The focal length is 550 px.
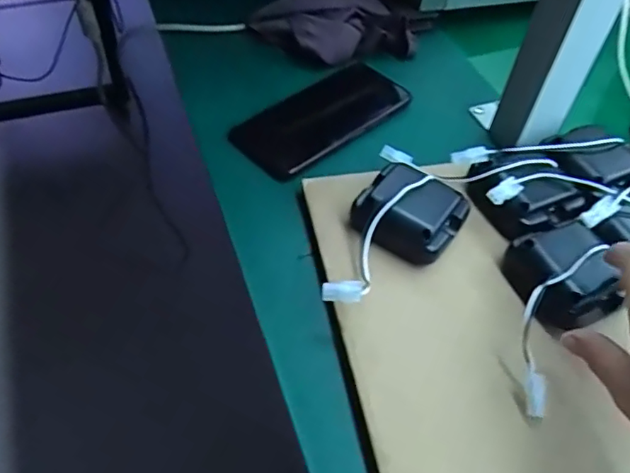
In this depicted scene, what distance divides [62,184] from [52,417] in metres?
0.57

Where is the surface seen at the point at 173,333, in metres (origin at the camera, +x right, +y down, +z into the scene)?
(-0.317, 0.218, 1.228)

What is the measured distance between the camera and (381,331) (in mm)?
352

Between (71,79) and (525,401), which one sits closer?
(525,401)

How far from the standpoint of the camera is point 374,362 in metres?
0.34

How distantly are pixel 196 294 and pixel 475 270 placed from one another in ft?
3.10

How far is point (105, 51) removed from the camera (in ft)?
4.67

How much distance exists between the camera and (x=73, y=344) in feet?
3.74

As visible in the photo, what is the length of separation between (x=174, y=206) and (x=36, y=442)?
0.54m

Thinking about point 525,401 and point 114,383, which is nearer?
point 525,401

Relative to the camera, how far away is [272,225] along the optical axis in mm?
416

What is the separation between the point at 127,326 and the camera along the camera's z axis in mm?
1175

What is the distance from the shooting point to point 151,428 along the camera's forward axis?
3.923ft

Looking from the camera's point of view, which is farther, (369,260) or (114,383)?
(114,383)

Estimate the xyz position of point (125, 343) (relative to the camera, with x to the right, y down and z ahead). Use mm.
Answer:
(-405, 228, 1175)

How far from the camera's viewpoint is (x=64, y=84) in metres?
1.42

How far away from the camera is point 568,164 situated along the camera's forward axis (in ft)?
1.44

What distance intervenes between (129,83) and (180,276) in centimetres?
62.1

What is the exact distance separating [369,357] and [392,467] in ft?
0.21

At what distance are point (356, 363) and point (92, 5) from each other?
4.187 feet

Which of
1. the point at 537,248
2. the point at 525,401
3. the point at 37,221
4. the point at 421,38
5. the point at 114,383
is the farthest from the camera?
the point at 37,221

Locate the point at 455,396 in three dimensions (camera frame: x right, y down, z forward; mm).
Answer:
(85, 97, 332)

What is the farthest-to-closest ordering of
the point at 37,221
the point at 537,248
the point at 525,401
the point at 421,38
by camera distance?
1. the point at 37,221
2. the point at 421,38
3. the point at 537,248
4. the point at 525,401
